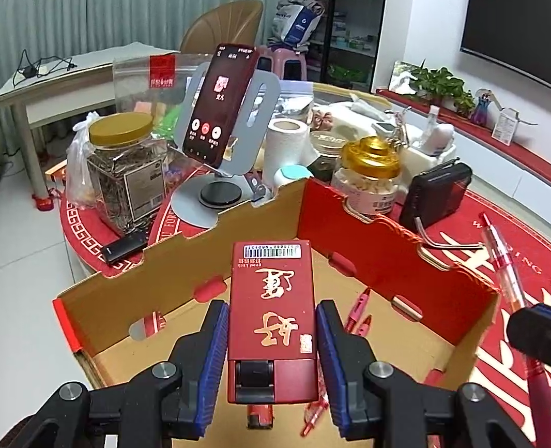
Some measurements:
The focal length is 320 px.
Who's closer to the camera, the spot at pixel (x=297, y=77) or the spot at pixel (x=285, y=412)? The spot at pixel (x=285, y=412)
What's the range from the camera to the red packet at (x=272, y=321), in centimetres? About 11.5 centimeters
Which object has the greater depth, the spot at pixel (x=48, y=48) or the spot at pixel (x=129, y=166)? The spot at pixel (x=48, y=48)
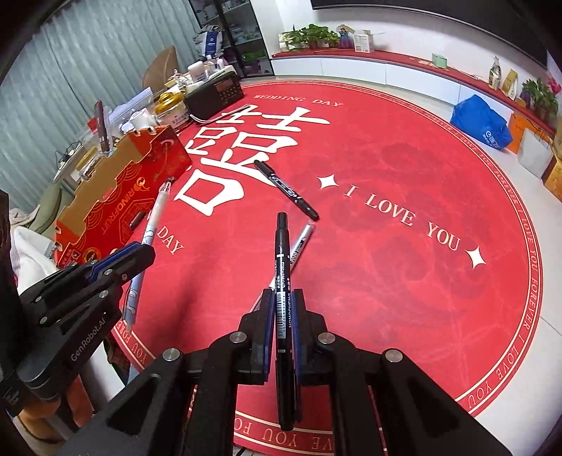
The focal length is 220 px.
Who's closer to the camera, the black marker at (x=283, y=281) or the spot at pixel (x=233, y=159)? The black marker at (x=283, y=281)
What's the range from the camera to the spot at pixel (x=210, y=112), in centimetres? About 45.7 centimeters
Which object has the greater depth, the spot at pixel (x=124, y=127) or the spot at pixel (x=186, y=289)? The spot at pixel (x=124, y=127)
